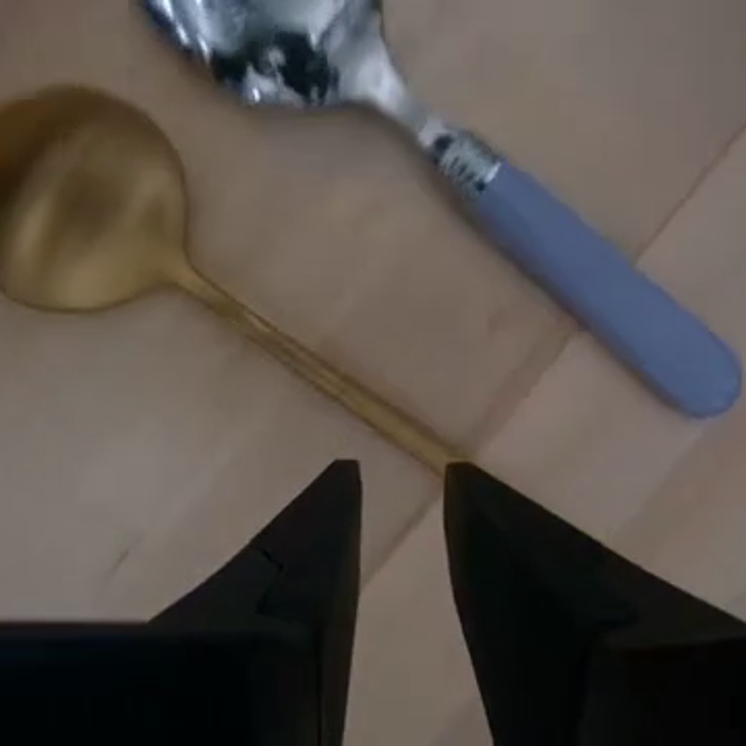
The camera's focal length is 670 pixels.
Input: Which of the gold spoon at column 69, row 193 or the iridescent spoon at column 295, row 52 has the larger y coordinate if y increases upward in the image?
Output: the iridescent spoon
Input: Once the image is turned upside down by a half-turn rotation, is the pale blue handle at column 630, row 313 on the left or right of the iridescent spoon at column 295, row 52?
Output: left
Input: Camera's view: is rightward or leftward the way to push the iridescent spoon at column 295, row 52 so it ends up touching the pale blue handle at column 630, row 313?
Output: rightward
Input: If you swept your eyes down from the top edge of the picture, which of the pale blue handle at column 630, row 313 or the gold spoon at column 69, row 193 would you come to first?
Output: the gold spoon
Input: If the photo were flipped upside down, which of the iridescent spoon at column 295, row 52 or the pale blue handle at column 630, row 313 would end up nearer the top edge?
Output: the pale blue handle
